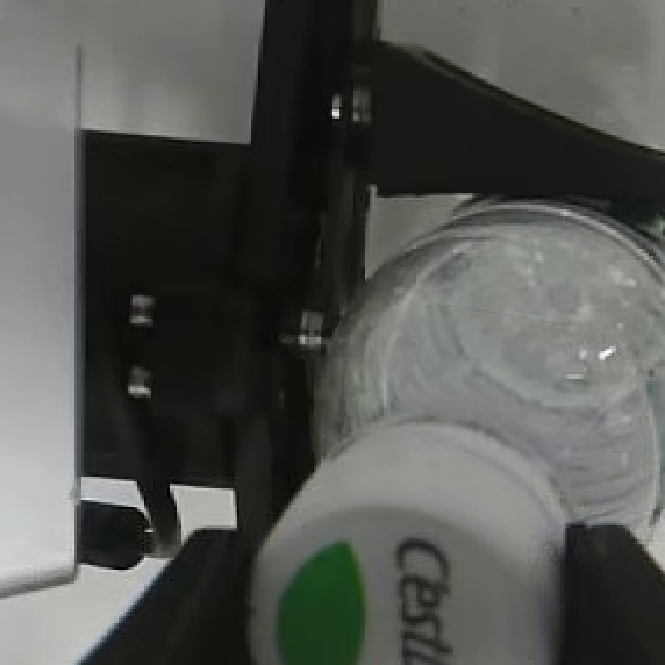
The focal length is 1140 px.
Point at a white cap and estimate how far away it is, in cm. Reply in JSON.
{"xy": [408, 573], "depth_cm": 10.2}
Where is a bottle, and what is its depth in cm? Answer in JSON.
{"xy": [512, 382], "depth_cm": 14.5}
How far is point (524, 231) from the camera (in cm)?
15.8
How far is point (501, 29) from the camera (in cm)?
26.0
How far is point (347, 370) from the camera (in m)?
0.163
